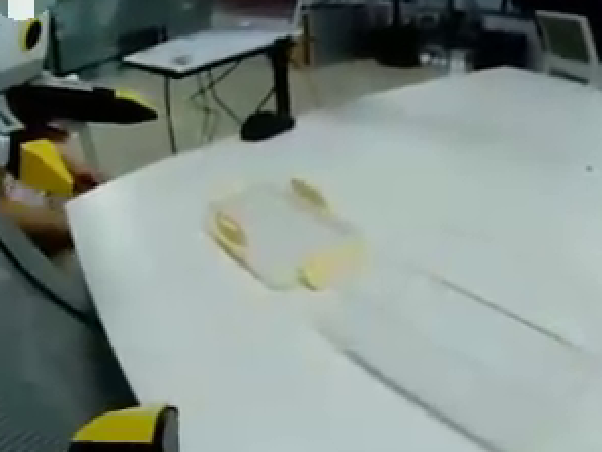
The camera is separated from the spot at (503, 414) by 22.2 cm.
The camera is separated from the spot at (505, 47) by 409.6 cm.
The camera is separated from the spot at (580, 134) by 60.1 cm.
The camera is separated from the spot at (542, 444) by 19.7 cm.
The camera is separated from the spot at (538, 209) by 41.5 cm.
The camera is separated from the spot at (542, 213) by 40.8 cm.
